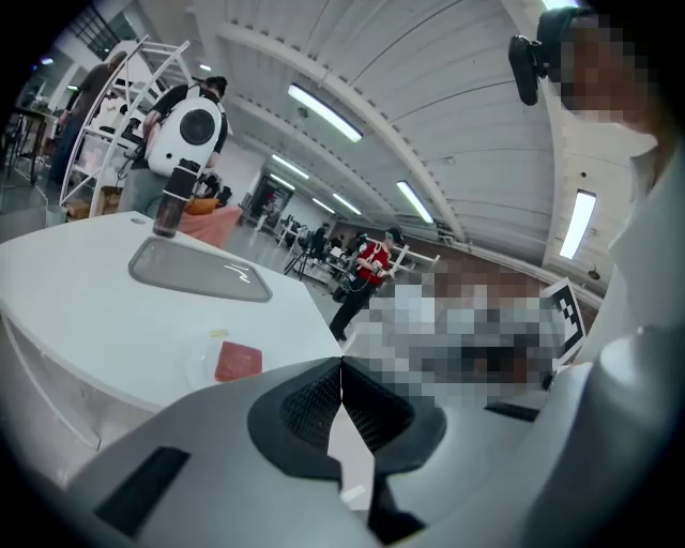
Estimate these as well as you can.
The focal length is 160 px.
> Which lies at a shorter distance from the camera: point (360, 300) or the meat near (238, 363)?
The nearer one is the meat near (238, 363).
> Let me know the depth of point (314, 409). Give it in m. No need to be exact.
The depth is 0.07 metres.
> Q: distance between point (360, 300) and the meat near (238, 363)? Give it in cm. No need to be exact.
Around 182 centimetres, point to point.
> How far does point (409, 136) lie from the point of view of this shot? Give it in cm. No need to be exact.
Maybe 180 centimetres.
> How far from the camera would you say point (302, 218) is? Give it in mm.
4767 millimetres from the camera.
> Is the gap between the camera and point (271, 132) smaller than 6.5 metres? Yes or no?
yes
